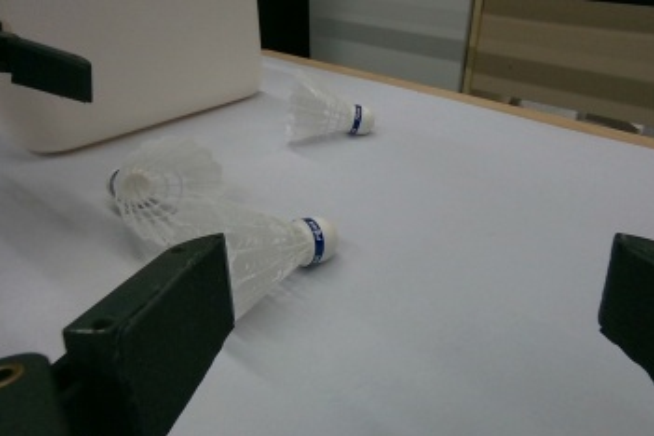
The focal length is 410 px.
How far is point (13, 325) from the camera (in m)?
0.188
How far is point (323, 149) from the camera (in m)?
0.356
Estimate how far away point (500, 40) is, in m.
1.407
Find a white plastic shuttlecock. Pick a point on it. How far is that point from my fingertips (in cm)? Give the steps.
Where the fingertips would meet: pixel (411, 246), depth ≈ 11.2 cm
White plastic shuttlecock: pixel (321, 116), depth ≈ 35.4 cm
Ahead = object depth - fingertip depth = 35.4 - 11.2 = 24.2 cm
Right of the fingertips ≈ -6.0 cm
Down from the fingertips ≈ -10.0 cm
Distance = √(ahead² + right² + down²) = √(24.2² + (-6.0)² + (-10.0)²) = 26.9 cm
